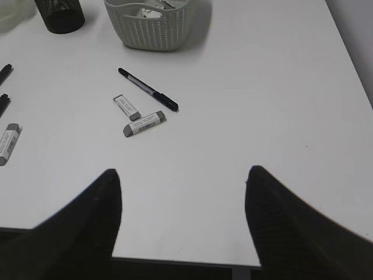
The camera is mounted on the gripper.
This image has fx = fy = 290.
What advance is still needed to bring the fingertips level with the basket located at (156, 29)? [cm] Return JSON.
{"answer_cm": 41.2}
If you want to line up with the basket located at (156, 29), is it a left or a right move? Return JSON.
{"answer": "left"}
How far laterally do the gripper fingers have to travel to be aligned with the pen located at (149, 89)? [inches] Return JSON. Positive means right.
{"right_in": -2.0}
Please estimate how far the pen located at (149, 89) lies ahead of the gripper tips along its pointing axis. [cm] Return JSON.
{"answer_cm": 35.0}
